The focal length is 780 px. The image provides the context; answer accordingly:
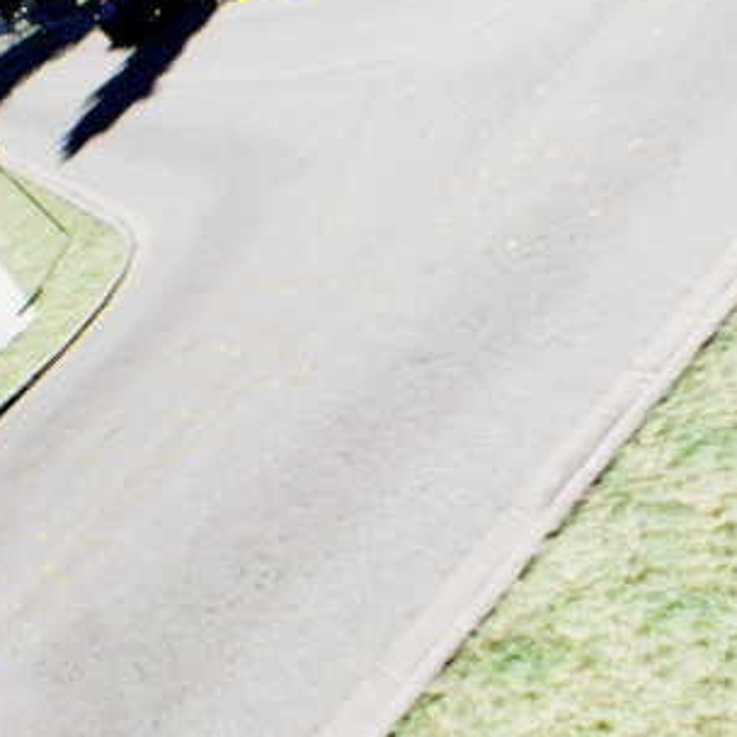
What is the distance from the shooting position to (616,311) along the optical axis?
597 centimetres

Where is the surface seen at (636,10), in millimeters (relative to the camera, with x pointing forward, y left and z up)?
(9379, -3428, 4555)

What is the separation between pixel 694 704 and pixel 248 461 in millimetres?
4731

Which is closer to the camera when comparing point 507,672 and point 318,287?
point 507,672

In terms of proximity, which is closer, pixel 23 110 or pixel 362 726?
pixel 362 726

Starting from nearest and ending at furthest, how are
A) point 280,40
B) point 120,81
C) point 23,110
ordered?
point 280,40, point 120,81, point 23,110

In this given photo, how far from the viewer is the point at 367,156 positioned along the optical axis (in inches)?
430

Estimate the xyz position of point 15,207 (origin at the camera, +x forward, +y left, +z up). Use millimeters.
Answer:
(21105, 8783, 4147)

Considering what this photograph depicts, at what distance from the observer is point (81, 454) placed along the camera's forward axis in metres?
9.53

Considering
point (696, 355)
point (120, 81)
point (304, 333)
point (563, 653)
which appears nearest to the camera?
point (563, 653)

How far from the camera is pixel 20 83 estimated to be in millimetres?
44389

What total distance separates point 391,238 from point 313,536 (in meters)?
3.91

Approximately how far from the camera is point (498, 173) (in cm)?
853

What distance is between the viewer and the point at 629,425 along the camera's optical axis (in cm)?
501

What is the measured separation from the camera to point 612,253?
6.48m

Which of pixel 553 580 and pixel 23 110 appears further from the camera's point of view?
pixel 23 110

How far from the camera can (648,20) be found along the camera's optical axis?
898 centimetres

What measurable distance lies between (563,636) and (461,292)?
3808 millimetres

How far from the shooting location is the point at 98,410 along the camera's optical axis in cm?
1009

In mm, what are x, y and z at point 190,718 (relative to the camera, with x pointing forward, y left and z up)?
(5738, 1203, -2454)

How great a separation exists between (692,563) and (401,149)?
301 inches

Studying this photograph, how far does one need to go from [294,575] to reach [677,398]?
3154mm

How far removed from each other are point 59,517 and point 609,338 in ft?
20.2
